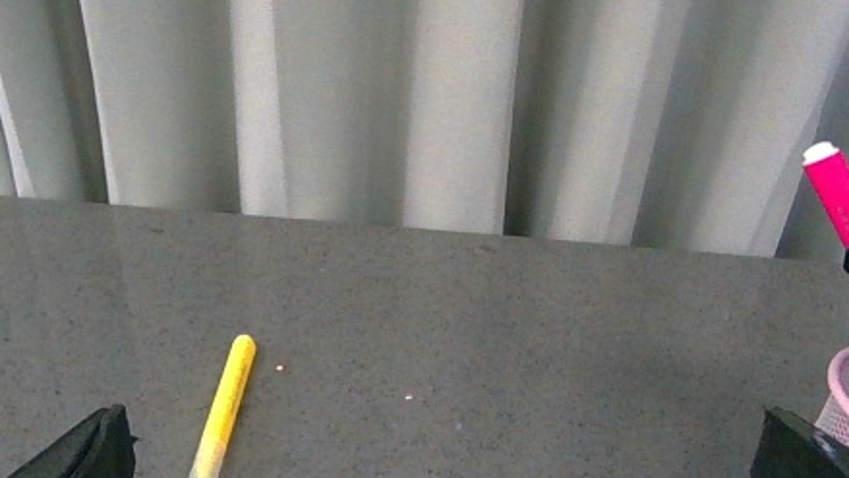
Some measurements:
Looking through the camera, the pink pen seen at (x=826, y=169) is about 11.2 inches away.
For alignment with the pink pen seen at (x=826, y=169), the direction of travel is right.
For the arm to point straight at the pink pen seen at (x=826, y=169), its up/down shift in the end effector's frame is 1.5 inches down.
